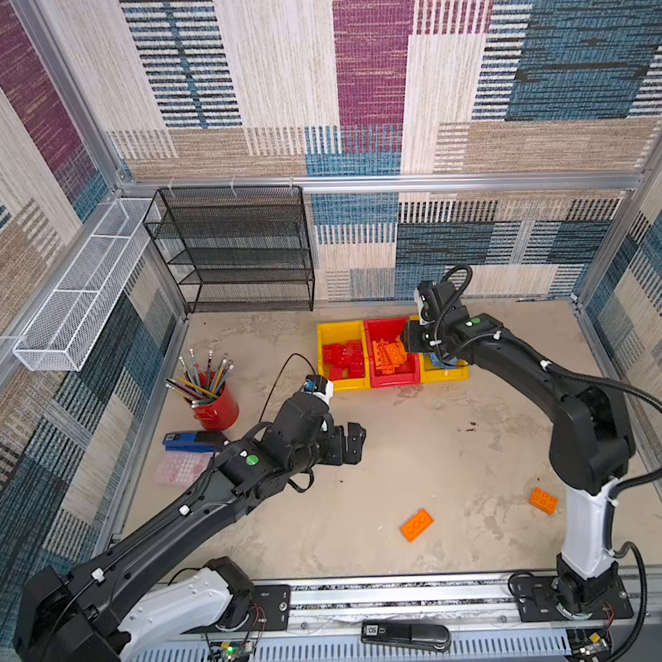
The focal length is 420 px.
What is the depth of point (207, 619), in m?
0.61
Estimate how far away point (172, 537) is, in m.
0.46
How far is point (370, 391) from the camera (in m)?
1.01
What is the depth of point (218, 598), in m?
0.61
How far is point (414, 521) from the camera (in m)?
0.84
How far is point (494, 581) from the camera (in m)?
0.79
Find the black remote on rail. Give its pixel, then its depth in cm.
(402, 634), 67.7 cm
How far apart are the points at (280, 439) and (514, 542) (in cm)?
54.0
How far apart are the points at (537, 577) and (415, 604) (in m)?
0.23
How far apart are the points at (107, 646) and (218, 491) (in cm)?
16.7
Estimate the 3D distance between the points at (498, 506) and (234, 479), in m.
0.57
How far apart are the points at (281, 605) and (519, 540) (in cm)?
46.7
